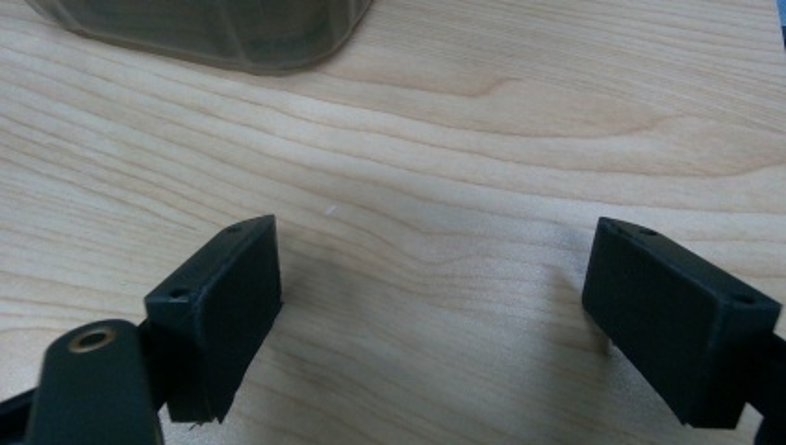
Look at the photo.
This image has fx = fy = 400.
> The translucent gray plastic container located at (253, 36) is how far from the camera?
Looks like 125 mm.
